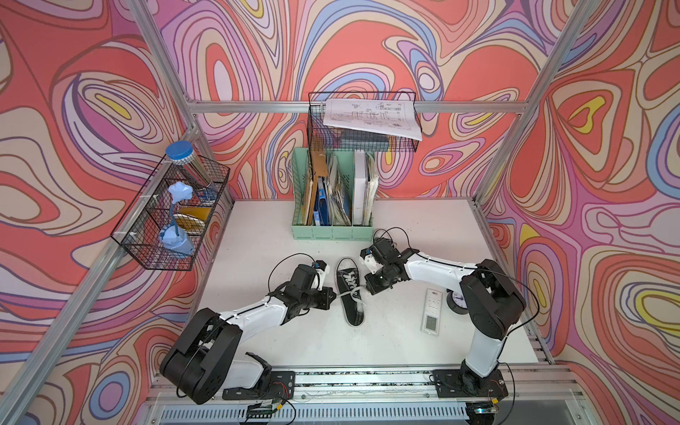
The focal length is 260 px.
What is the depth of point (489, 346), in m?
0.56
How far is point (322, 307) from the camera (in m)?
0.79
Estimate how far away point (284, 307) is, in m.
0.62
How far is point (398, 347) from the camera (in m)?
0.82
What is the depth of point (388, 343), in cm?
82.6
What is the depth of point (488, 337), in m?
0.51
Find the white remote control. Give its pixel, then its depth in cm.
(430, 317), 85.8 cm
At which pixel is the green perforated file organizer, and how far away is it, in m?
(299, 231), 1.040 m
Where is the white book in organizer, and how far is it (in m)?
(357, 220), 1.101 m
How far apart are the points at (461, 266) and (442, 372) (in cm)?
40.8
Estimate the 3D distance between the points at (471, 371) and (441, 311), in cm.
24.5
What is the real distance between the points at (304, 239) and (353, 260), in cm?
23.3
